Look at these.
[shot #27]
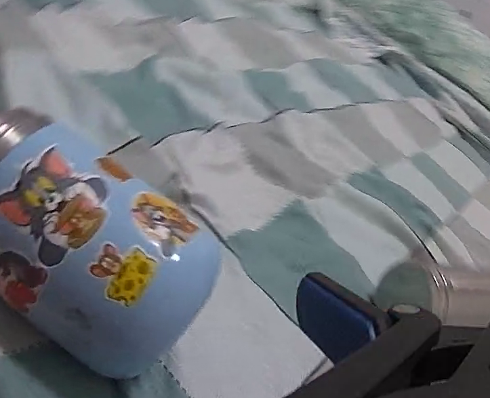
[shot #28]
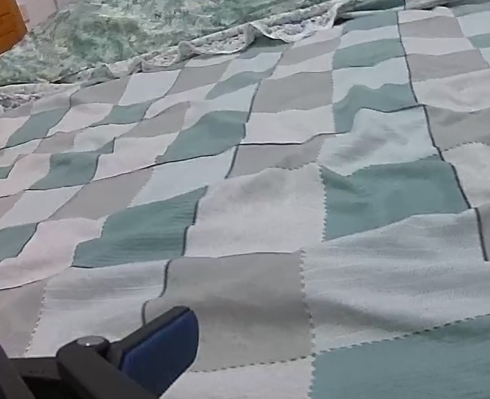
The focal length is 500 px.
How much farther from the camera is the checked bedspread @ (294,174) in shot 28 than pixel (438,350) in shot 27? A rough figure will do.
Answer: 0.30 meters
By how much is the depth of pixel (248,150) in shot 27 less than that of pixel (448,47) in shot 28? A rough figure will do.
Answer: 0.18 meters
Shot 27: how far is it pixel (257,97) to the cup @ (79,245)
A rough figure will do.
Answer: 0.37 meters
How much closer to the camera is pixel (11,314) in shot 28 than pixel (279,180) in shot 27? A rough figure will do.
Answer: 0.08 meters
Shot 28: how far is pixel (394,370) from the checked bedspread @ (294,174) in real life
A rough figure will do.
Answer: 0.21 meters
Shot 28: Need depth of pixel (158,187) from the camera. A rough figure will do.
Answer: 0.47 meters
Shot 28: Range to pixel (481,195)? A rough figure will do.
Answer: 0.30 meters
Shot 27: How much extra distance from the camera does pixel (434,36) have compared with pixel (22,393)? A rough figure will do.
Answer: 0.78 meters
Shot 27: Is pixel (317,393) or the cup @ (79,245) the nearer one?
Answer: pixel (317,393)
